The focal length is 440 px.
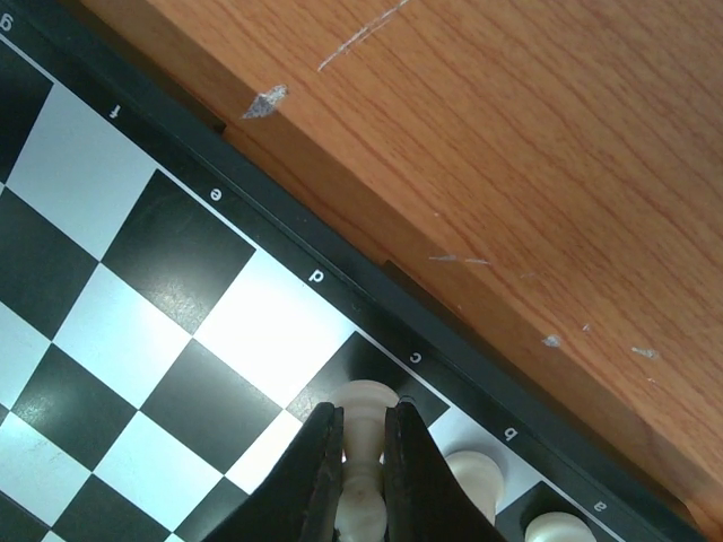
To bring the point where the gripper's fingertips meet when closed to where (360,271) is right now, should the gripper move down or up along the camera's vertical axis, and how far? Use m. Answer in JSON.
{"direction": "up", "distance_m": 0.034}

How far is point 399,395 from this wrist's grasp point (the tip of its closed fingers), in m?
0.02

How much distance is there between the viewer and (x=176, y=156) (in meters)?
0.11

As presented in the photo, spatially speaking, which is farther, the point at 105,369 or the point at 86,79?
the point at 105,369

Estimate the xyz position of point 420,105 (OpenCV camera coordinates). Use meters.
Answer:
(0.015, -0.041, 0.111)

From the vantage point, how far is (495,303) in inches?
4.77

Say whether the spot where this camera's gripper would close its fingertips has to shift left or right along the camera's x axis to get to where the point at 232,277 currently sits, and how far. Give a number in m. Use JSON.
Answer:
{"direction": "left", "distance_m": 0.034}

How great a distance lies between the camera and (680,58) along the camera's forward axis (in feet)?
0.33

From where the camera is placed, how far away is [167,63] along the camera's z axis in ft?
0.39

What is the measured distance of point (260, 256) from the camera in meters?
0.11

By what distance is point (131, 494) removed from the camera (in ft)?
0.45

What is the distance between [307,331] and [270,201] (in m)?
0.03

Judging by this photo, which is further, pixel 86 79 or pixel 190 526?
pixel 190 526

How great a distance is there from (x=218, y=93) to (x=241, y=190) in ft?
0.10

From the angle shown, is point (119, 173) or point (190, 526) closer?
point (119, 173)

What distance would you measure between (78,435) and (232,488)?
0.165ft

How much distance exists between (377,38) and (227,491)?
0.13 metres

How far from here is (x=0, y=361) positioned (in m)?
0.13

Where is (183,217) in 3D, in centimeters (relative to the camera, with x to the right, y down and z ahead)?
(-4.4, -1.3, 11.0)

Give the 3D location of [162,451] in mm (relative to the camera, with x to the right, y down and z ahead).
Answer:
(-60, 54, 131)

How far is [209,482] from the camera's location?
0.13m

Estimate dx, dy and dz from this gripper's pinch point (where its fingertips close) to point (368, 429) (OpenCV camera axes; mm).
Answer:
(0, 0, -2)

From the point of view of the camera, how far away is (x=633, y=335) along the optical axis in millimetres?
118

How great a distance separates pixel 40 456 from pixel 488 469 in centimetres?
13.7
